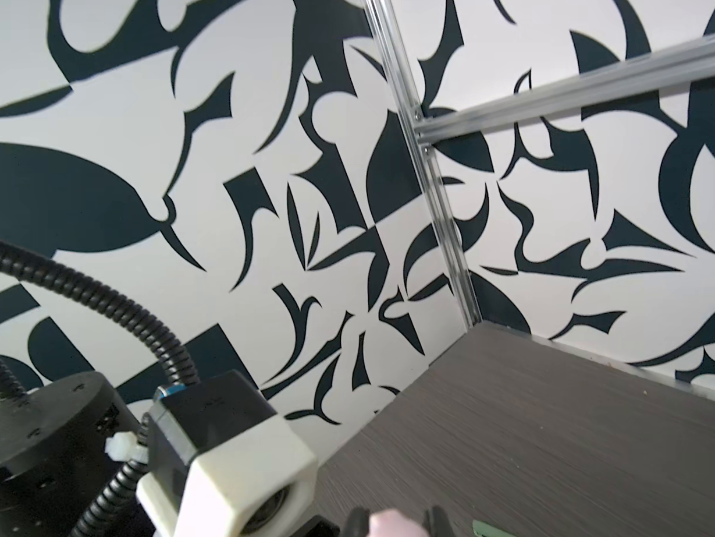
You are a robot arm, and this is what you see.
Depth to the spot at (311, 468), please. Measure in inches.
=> Depth: 4.6 in.
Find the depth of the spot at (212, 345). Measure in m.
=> Close to 0.652 m.
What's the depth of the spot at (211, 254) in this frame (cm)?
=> Roughly 63.8 cm.
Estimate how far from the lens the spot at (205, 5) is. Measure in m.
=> Estimated at 0.605 m.
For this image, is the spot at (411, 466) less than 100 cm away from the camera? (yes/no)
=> Yes.
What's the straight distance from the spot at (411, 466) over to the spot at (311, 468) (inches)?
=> About 21.6 in.
